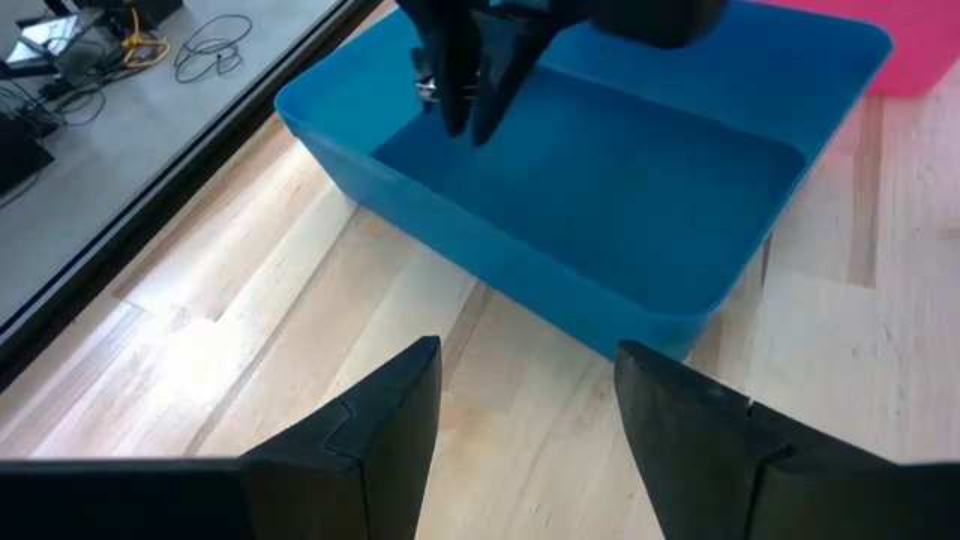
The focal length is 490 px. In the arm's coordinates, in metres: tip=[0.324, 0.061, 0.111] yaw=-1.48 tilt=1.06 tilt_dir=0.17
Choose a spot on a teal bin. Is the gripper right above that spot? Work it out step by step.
Teal bin: at (608, 210)
Spot straight below the gripper: (549, 498)
Gap right in the picture ≈ 0.045 m
Gap up in the picture ≈ 0.143 m
Picture right, in the arm's axes = (cos(yaw), sin(yaw)) = (cos(-1.48), sin(-1.48)) = (0.091, -0.996)
Picture up, in the arm's axes = (-sin(yaw), cos(yaw)) = (0.996, 0.091)
Move = gap right * picture right + gap up * picture up = 0.045 * (0.091, -0.996) + 0.143 * (0.996, 0.091) = (0.147, -0.032) m
Target = tip + move = (0.324, 0.061) + (0.147, -0.032) = (0.471, 0.029) m
Distance to move = sqrt(0.147^2 + (-0.032)^2) = 0.150 m
Lined up (within 0.02 m)? 0.150 >= 0.02, so no
